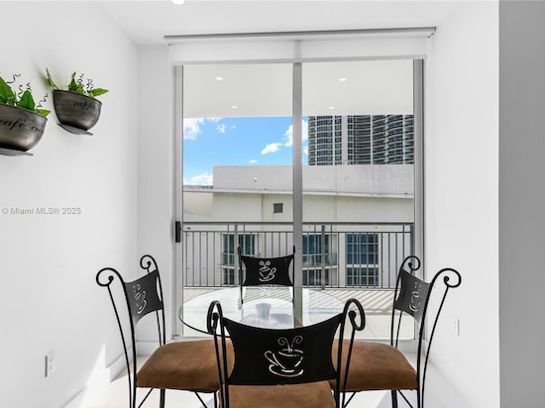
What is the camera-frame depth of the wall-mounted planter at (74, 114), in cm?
195.4
